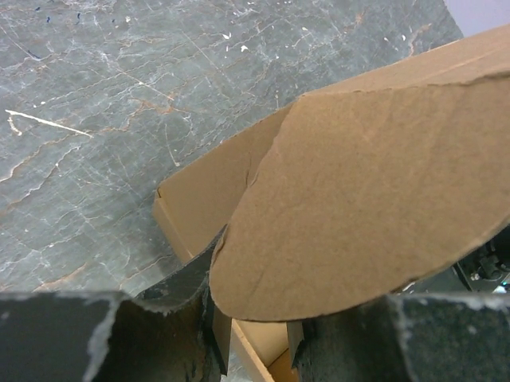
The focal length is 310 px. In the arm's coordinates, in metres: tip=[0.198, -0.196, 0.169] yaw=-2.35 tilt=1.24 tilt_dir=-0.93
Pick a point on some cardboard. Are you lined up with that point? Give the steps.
Cardboard: at (379, 183)
Spot straight below the gripper: (254, 230)
Offset right in the picture ≈ -0.011 m (measured parallel to the ground, though from here the point appears right of the landing spot)
Offset up in the picture ≈ -0.008 m (measured parallel to the ground, though from here the point appears above the landing spot)
Picture right, in the arm's axes = (cos(yaw), sin(yaw)) = (cos(-2.35), sin(-2.35)) = (-0.703, -0.711)
Picture up, in the arm's axes = (-sin(yaw), cos(yaw)) = (0.711, -0.703)
Move = offset right × picture right + offset up × picture up = -0.011 × (-0.703, -0.711) + (-0.008) × (0.711, -0.703) = (0.002, 0.013) m
New position = tip + move = (0.198, -0.196) + (0.002, 0.013) = (0.200, -0.183) m
Distance to move = √(0.002² + 0.013²) = 0.013 m
Lined up (within 0.02 m)? 0.013 < 0.02, so yes
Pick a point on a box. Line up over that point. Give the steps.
Box: at (197, 199)
Spot straight below the gripper: (254, 230)
Offset right in the picture ≈ -0.018 m
Offset up in the picture ≈ 0.030 m
Picture right, in the arm's axes = (cos(yaw), sin(yaw)) = (cos(-2.35), sin(-2.35)) = (-0.703, -0.711)
Picture up, in the arm's axes = (-sin(yaw), cos(yaw)) = (0.711, -0.703)
Move = offset right × picture right + offset up × picture up = -0.018 × (-0.703, -0.711) + 0.030 × (0.711, -0.703) = (0.034, -0.008) m
New position = tip + move = (0.198, -0.196) + (0.034, -0.008) = (0.232, -0.204) m
Distance to move = √(0.034² + (-0.008)²) = 0.035 m
Lined up before the move (within 0.02 m)? 0.035 ≥ 0.02, so no
